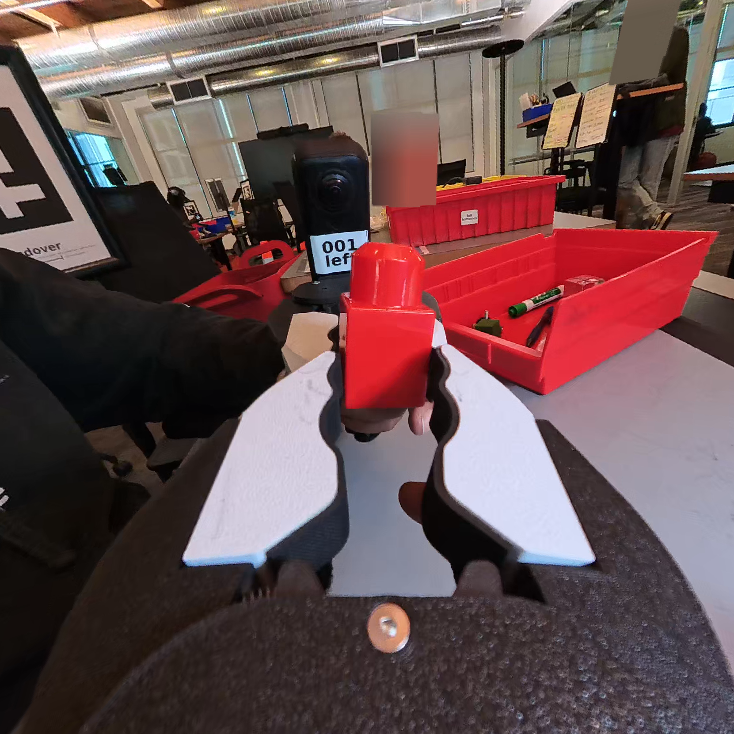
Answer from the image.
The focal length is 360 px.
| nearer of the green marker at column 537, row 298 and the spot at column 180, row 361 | The spot at column 180, row 361 |
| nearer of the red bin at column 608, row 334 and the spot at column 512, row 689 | The spot at column 512, row 689 |
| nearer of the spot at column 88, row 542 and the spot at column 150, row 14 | The spot at column 88, row 542 |
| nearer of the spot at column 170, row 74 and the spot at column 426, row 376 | The spot at column 426, row 376 |
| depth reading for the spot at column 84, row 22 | 457.5 centimeters |
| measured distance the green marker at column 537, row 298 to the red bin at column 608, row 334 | 19.2 centimeters |
